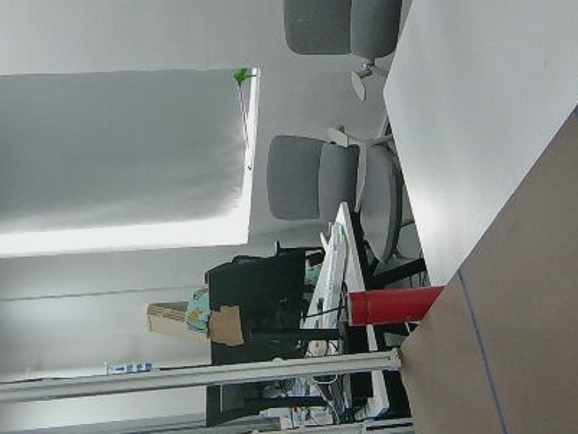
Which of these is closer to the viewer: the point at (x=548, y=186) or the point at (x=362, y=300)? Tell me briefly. The point at (x=548, y=186), it seems.
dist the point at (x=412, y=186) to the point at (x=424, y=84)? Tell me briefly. ~25cm
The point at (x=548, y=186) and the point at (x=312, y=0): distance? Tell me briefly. They're about 177cm apart.
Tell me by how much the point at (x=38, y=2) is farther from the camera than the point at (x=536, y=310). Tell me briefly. The point at (x=38, y=2) is 197cm farther back.
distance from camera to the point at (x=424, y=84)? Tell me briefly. That's 143cm.
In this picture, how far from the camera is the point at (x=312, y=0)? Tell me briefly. It's roughly 238cm from the lens.
